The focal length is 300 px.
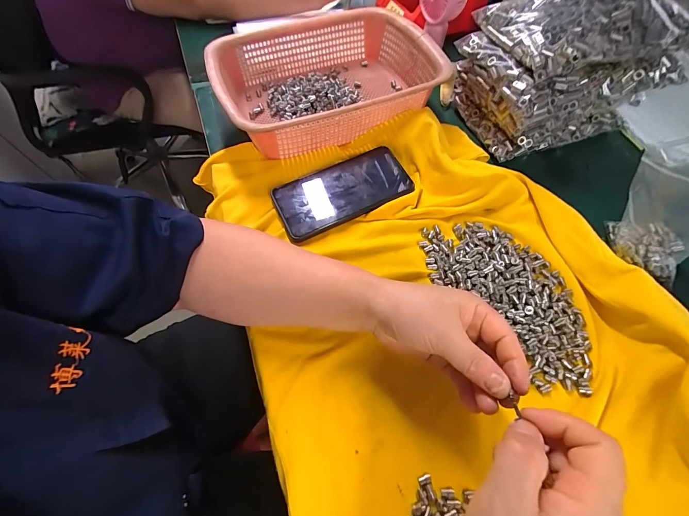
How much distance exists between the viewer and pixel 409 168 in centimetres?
38.5

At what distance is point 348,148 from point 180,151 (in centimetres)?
116.8

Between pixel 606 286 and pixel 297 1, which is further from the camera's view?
pixel 297 1

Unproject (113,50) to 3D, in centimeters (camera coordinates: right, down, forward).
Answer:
(-55.0, -49.5, 72.0)

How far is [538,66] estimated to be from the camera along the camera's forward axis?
1.058ft

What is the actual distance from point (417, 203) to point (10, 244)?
0.342 metres

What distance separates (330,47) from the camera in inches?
19.01

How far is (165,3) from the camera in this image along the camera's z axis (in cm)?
58.6

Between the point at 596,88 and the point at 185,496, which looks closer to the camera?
the point at 185,496

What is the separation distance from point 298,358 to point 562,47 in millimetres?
412

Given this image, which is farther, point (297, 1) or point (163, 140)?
point (163, 140)

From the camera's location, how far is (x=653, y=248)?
317mm

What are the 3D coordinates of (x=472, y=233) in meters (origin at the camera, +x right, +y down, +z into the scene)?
(0.148, -0.029, 0.349)

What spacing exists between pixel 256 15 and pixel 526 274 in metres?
0.648

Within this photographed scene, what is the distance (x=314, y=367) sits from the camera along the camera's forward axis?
10.88 inches

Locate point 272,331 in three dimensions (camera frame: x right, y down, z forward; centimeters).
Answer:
(-7.0, 7.2, 29.5)

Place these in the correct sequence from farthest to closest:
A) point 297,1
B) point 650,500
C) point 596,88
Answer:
point 297,1, point 596,88, point 650,500

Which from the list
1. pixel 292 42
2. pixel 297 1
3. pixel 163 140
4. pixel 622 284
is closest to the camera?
pixel 622 284

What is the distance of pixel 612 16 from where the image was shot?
0.325 m

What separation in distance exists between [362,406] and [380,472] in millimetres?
49

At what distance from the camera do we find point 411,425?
261 mm

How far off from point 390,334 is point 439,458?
110mm

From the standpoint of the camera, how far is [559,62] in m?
0.321
